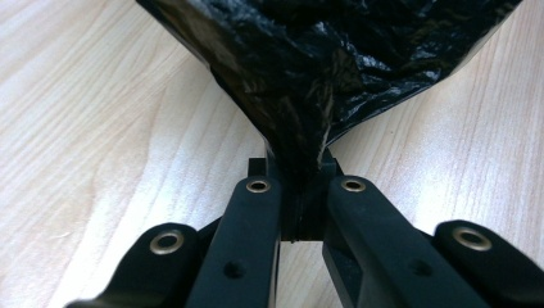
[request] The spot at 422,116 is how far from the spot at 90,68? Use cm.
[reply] about 18.9 centimetres
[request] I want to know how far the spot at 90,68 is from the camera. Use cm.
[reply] about 16.8 centimetres
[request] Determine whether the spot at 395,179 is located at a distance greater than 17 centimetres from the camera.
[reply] no
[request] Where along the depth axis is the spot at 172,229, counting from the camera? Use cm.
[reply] about 6.4 centimetres
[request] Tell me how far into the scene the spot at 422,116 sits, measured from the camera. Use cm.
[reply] about 13.3 centimetres
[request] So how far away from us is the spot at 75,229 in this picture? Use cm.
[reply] about 12.0 centimetres
